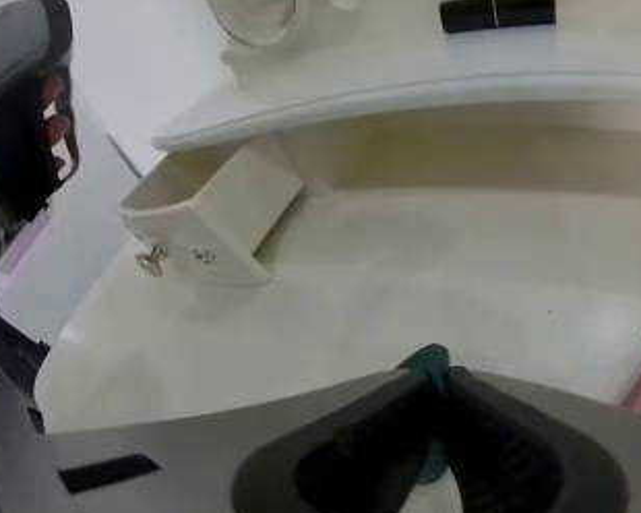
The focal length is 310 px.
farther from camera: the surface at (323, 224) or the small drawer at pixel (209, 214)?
surface at (323, 224)
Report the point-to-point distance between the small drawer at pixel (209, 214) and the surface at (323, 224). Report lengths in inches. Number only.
3.4
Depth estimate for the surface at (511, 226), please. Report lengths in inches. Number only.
6.4
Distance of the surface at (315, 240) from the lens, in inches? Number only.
9.4
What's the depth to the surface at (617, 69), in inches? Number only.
2.8
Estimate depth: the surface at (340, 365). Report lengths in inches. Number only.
6.7
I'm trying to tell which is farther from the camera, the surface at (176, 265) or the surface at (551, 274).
surface at (176, 265)
